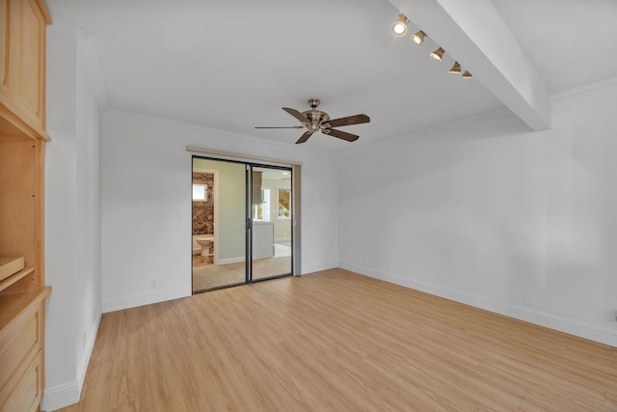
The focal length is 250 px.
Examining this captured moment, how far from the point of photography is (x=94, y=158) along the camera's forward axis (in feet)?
8.63

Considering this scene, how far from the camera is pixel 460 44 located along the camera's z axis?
131cm

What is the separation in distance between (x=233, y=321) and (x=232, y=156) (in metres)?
2.47

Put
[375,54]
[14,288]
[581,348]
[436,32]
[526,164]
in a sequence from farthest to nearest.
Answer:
[526,164] → [581,348] → [375,54] → [14,288] → [436,32]

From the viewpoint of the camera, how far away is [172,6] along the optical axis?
5.00 ft

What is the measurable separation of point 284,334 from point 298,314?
51 cm

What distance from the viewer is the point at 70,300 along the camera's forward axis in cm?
166

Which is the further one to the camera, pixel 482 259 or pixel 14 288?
pixel 482 259

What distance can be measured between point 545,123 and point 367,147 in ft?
8.52

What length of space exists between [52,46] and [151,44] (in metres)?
0.58

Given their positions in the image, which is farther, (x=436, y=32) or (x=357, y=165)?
(x=357, y=165)

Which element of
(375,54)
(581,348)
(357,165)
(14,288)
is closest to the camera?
(14,288)

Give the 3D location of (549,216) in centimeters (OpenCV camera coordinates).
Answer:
(267, 12, 276)

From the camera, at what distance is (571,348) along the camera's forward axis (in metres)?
2.35

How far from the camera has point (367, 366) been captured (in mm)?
2088

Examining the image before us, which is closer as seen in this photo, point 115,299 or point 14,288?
point 14,288

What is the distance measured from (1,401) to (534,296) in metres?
4.31

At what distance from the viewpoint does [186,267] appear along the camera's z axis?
3633 millimetres

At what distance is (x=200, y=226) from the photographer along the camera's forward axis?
4895 millimetres

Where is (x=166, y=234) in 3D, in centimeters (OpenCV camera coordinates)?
(-199, 41, 349)

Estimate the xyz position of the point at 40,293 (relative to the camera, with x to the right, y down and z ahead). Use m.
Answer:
(-1.57, 0.51, 1.46)

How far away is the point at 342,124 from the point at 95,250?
9.66 feet

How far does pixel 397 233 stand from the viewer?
4293 millimetres
